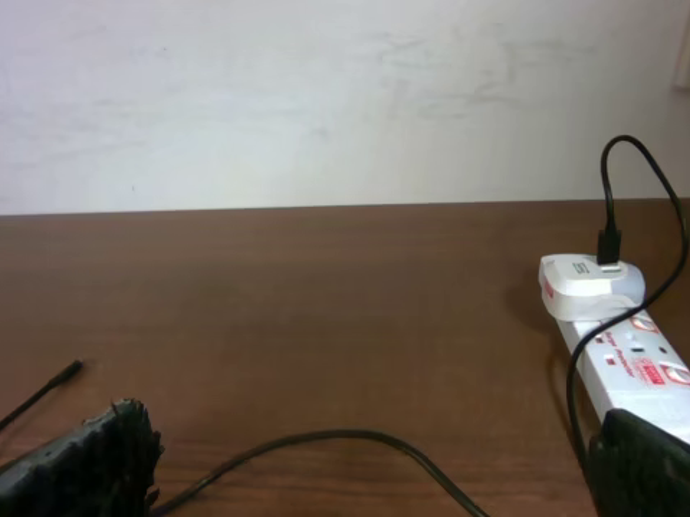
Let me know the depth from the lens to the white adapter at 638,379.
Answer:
30 cm
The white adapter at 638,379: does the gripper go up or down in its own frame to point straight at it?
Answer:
down
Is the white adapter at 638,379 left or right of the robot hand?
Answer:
right
